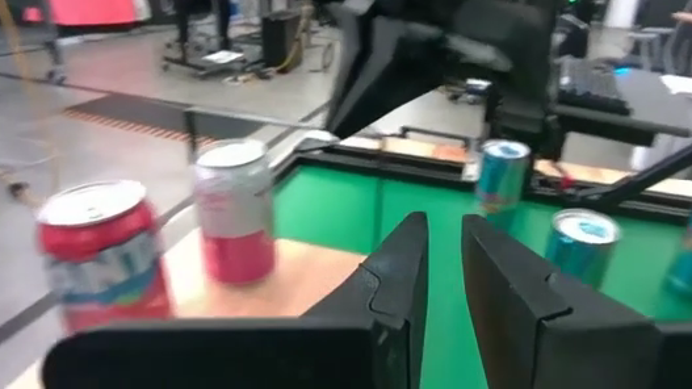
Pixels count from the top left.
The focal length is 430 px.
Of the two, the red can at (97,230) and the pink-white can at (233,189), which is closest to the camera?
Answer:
the red can
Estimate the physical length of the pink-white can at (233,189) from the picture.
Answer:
roughly 5.1 in
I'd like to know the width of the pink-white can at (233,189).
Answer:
roughly 2.5 in
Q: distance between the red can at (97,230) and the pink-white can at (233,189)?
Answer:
roughly 4.0 in
